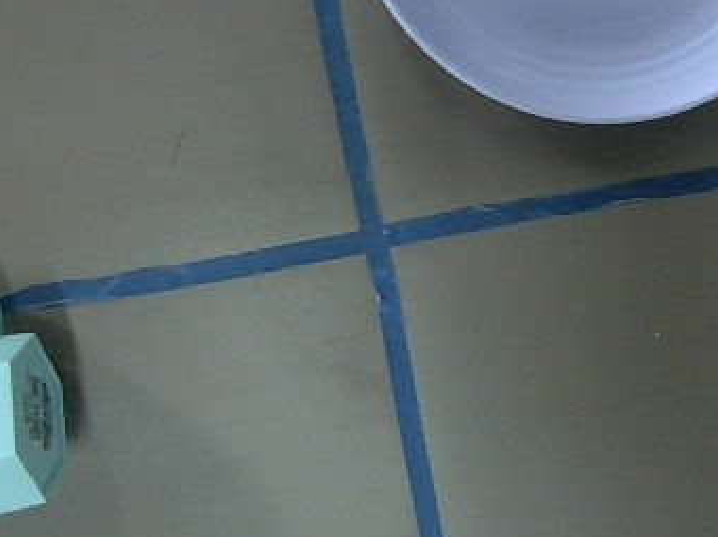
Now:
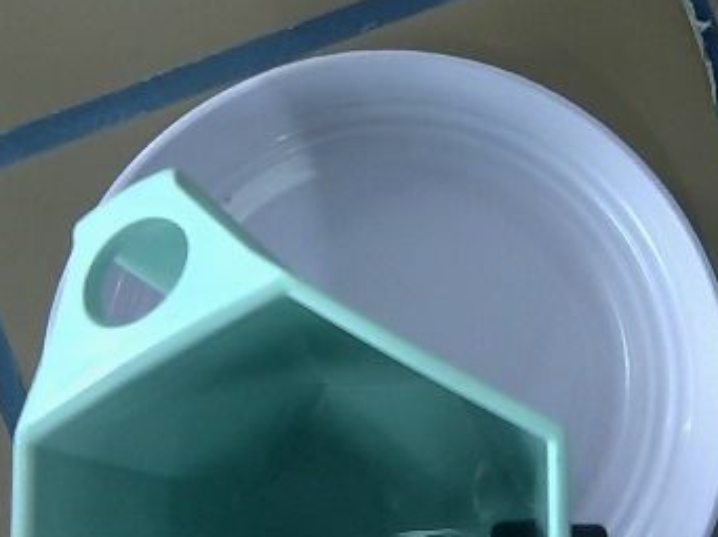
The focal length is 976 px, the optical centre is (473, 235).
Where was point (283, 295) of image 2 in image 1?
out of view
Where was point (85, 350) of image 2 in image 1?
out of view
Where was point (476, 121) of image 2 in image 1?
out of view
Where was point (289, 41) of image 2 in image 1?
out of view
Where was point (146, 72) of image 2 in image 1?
out of view
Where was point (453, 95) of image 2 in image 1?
out of view
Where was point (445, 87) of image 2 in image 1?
out of view
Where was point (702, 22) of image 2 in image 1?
out of view
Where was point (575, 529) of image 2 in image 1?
on the gripper
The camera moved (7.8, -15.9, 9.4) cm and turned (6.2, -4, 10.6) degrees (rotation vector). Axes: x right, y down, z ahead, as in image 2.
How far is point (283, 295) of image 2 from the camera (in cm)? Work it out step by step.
In image 1: out of view, so can't triangulate
Depth ≈ 15.5 cm
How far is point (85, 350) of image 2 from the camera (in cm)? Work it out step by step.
In image 1: out of view, so can't triangulate
Depth ≈ 16.0 cm
